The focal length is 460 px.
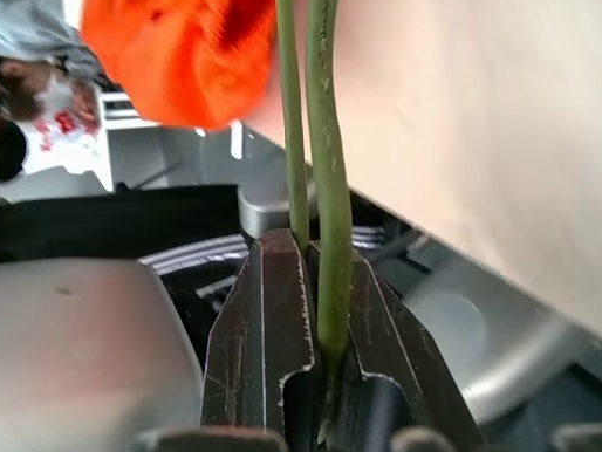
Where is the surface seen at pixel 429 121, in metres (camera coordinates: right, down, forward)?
(0.037, -0.031, 0.136)

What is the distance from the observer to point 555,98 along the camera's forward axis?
0.345ft

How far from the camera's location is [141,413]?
0.789ft

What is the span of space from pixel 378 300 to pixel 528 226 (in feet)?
0.22

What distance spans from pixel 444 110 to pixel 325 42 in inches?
2.90

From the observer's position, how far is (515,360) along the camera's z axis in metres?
0.29

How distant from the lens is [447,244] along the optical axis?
0.14 m

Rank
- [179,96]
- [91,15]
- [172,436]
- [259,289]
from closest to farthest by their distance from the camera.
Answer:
[172,436], [259,289], [179,96], [91,15]

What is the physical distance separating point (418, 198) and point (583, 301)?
0.171 ft

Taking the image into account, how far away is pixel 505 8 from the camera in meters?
0.11

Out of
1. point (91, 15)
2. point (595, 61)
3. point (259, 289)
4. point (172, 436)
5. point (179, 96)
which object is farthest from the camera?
point (91, 15)

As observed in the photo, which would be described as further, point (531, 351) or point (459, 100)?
point (531, 351)

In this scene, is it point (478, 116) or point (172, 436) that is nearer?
point (172, 436)

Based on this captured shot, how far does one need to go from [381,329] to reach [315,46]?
42 mm

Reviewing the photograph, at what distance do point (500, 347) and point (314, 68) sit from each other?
10.67 inches

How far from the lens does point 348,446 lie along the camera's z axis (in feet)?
0.21

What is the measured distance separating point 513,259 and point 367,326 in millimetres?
74

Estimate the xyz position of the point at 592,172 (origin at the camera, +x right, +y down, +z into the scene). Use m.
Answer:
(0.062, -0.011, 0.102)

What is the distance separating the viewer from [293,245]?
0.08 metres

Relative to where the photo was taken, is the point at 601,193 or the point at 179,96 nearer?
the point at 601,193

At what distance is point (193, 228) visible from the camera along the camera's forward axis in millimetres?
881

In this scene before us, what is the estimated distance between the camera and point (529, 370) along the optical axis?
292 millimetres

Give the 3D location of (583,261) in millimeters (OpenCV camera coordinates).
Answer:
(63, 8, 108)
